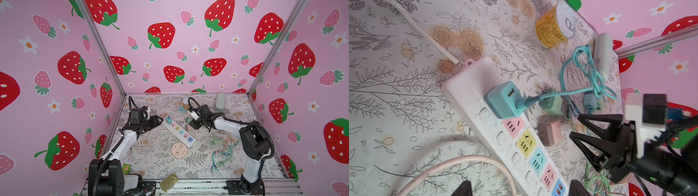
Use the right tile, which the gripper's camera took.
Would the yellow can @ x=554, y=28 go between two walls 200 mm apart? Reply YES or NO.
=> YES.
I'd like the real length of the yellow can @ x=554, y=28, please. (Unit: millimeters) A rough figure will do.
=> 107
